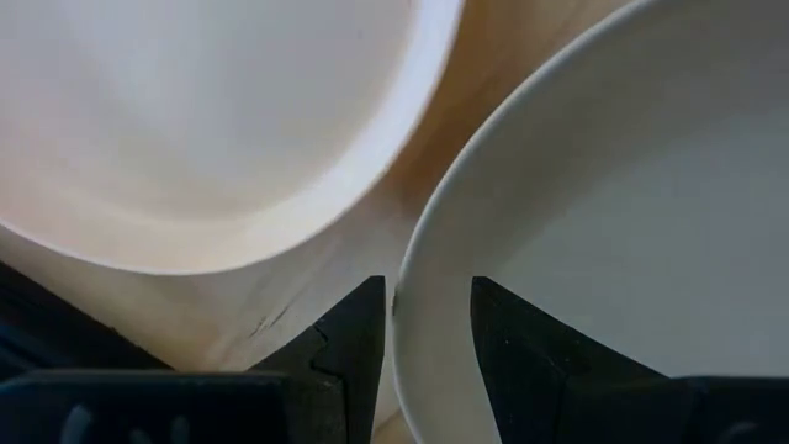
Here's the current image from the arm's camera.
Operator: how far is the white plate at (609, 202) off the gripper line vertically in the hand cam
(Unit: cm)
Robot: up 2.2
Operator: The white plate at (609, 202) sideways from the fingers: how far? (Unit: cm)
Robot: right 5.2
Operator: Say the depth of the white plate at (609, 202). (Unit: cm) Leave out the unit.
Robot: 11.7
